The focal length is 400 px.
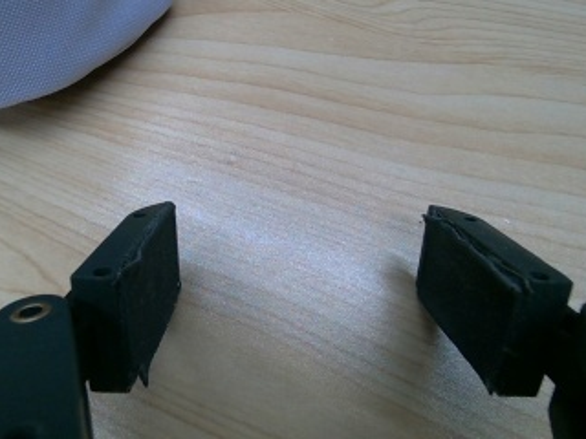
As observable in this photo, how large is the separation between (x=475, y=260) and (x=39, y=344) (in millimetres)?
72

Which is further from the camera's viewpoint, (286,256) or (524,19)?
(524,19)

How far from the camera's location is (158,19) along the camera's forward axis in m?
0.14

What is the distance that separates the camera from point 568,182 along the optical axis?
4.99 inches

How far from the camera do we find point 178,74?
140 millimetres

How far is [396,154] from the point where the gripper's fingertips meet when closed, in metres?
0.04

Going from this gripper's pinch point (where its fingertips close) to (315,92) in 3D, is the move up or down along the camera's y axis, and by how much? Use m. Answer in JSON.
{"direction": "up", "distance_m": 0.053}

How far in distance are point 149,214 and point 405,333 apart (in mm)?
68

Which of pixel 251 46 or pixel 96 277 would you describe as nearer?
pixel 96 277

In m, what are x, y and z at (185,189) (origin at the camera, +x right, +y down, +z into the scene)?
(-0.032, -0.009, 0.117)

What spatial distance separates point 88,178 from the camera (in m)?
0.12

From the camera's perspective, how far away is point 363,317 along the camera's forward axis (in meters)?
0.10

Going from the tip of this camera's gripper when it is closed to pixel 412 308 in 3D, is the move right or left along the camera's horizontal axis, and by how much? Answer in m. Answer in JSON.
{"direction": "right", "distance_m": 0.030}

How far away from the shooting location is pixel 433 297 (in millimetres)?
88

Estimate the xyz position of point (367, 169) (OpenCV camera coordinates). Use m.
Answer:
(0.023, -0.016, 0.124)

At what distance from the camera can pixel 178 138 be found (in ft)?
0.41

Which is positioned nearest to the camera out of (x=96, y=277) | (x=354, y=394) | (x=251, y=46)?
(x=96, y=277)

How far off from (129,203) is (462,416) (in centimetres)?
10.2

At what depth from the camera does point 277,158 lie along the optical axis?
12.5cm

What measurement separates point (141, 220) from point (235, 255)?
1.33 inches

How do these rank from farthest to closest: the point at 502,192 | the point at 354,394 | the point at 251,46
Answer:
the point at 251,46
the point at 502,192
the point at 354,394

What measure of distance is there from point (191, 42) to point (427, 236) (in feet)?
0.37

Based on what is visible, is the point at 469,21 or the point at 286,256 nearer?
the point at 286,256

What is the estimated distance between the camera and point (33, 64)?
0.354ft

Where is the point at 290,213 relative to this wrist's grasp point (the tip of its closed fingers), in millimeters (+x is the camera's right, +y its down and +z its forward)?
(-2, -10, 3)

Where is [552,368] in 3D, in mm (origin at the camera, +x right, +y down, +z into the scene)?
(43, 25, 69)
